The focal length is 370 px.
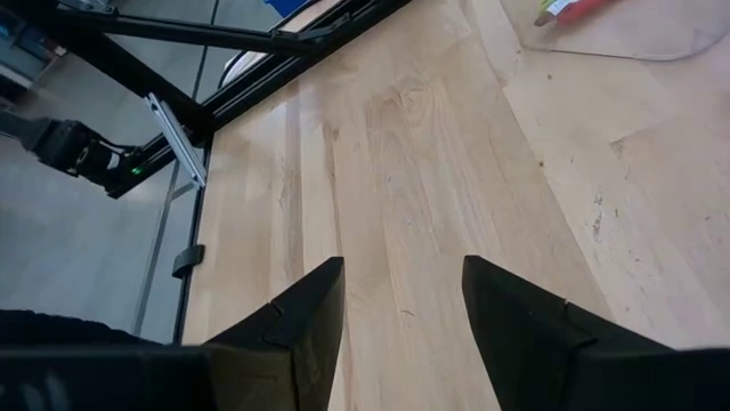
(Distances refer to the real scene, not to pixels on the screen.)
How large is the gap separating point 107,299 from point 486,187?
8.885ft

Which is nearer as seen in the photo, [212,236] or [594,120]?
[594,120]

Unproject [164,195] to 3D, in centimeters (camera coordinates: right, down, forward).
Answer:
(-138.1, -8.3, 253.4)

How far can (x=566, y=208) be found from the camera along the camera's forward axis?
25.9cm

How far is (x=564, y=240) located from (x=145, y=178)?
702 mm

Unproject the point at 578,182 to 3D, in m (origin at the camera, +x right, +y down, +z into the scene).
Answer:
(0.151, -0.018, 0.262)

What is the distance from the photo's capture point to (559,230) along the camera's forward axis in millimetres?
256

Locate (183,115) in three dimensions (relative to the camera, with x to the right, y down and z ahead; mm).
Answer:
(-286, -144, 576)

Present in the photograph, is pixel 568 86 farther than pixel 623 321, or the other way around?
pixel 568 86

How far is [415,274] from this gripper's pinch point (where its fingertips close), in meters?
0.198

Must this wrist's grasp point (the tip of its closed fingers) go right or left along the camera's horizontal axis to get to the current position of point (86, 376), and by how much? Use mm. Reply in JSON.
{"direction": "left", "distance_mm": 38}

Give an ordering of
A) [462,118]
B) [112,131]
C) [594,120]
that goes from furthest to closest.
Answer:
[112,131], [462,118], [594,120]

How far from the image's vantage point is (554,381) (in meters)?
0.063

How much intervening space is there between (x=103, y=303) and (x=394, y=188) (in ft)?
8.736

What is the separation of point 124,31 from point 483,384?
552 mm

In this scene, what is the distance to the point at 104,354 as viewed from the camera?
0.035m

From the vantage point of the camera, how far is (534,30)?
34.1 cm

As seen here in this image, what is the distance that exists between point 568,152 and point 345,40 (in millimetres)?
350

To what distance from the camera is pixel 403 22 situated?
1.524 ft

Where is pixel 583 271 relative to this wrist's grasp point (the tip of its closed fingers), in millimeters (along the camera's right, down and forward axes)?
(129, 22, 128)

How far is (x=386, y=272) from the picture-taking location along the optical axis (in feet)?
1.042

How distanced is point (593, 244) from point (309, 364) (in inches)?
9.21

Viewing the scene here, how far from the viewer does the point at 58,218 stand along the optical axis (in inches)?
136.44

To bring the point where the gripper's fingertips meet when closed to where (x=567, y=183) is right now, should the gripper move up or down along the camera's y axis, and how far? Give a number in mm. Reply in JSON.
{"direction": "up", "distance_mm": 36}

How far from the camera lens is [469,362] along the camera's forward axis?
0.250m

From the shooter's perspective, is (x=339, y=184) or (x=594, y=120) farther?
(x=339, y=184)

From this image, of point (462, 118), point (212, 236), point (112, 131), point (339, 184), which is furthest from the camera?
point (112, 131)
